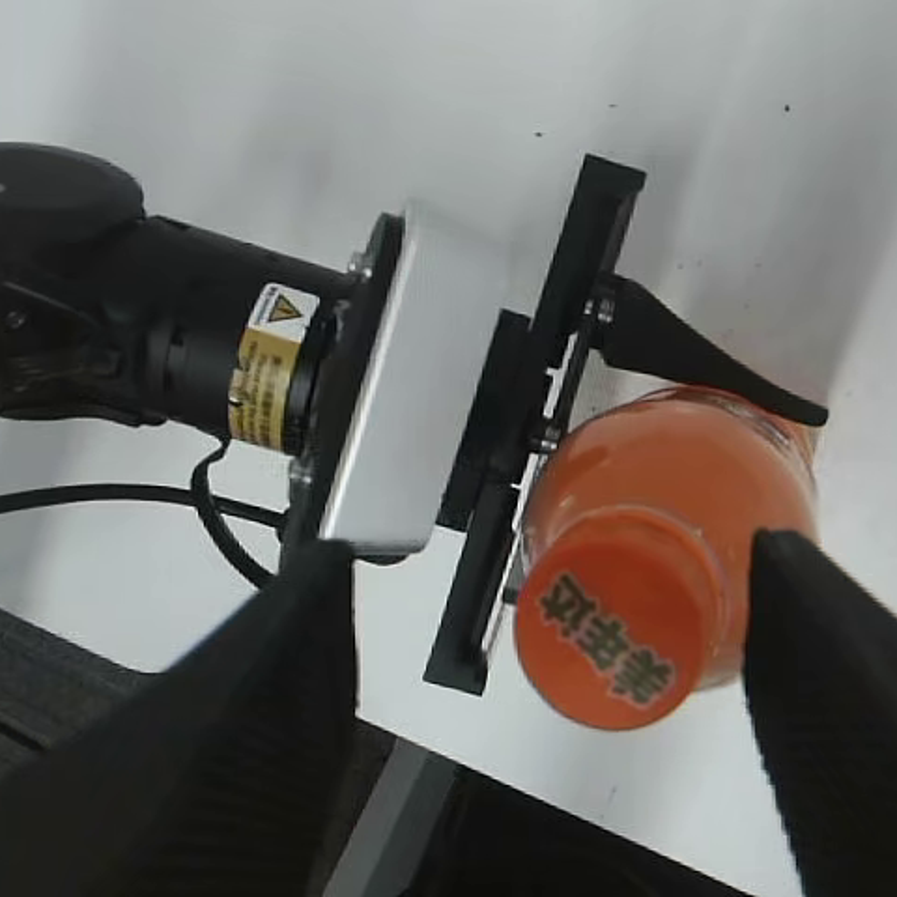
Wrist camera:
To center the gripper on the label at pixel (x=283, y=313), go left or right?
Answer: Left
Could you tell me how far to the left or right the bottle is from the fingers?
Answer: 0.018 m to the right
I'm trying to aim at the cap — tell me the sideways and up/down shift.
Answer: 0.010 m to the right, 0.013 m down
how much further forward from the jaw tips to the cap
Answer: 0.015 m
